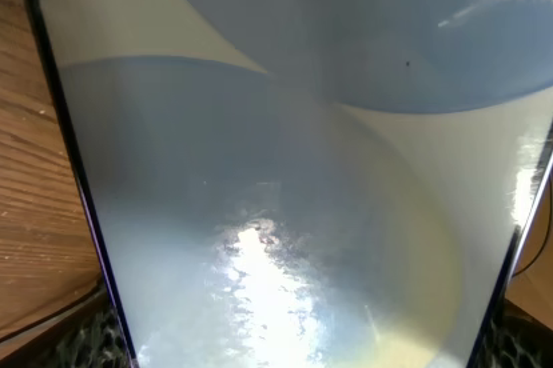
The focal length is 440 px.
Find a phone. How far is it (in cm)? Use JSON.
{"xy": [314, 82], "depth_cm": 6.3}
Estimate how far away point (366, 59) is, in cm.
6.1
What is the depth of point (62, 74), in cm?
6.3
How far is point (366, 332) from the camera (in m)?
0.088
